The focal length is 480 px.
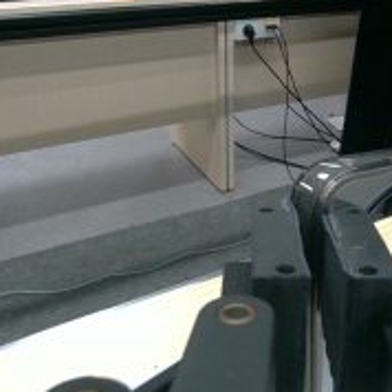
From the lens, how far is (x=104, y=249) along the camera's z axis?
168.9 centimetres

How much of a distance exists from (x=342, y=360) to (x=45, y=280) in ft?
5.209

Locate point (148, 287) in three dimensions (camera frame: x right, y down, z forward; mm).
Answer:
(-140, 284, 1513)

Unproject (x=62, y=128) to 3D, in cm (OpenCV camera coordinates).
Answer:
(-42.0, -21.5, 162.3)

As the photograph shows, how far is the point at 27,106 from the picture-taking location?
1.543 meters

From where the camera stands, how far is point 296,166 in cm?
209.4

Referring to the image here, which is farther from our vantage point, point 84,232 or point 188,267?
point 84,232

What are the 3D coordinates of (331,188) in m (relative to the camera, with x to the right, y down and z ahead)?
(0.033, -0.002, 0.113)

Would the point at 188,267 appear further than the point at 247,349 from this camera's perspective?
Yes

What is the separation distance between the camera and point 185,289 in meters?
0.503

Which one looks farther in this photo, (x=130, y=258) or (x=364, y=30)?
(x=130, y=258)

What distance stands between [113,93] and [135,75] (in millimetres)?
92

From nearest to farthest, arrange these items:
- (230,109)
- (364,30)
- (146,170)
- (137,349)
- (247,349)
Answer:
(247,349) < (137,349) < (364,30) < (230,109) < (146,170)

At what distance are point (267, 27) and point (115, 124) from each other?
2.013 ft

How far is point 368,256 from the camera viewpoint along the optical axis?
3.13 inches

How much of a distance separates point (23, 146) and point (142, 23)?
2.247ft

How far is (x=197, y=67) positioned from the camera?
5.438ft

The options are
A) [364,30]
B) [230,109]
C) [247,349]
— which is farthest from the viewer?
[230,109]

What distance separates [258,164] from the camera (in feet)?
7.050

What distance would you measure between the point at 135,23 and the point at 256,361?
3.703 feet

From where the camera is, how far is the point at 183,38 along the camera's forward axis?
62.62 inches

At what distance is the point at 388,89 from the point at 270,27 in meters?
0.461

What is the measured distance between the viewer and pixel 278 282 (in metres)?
0.078
